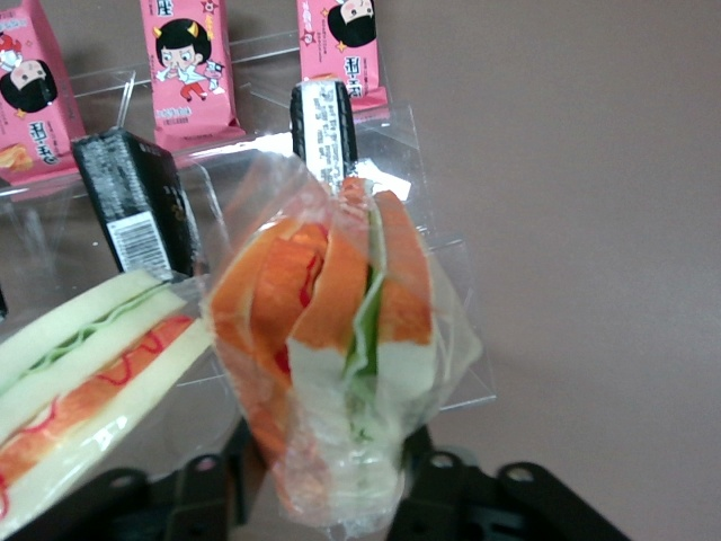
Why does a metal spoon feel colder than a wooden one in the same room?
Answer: Metal conducts heat away from your hand faster than wood does.
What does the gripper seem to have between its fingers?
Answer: A sandwich in clear plastic wrap
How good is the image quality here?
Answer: Slightly soft and grainy, with some glare
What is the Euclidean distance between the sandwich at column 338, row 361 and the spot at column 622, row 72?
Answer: 36.5 cm
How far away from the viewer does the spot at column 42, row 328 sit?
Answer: 15.4 cm
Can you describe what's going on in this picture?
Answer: Two clear-wrapped sandwiches sit near a gripper's black fingers on a plain brownish-grey surface. Behind them are small black packages and pink packets with cartoon characters, arranged in clear plastic holders.
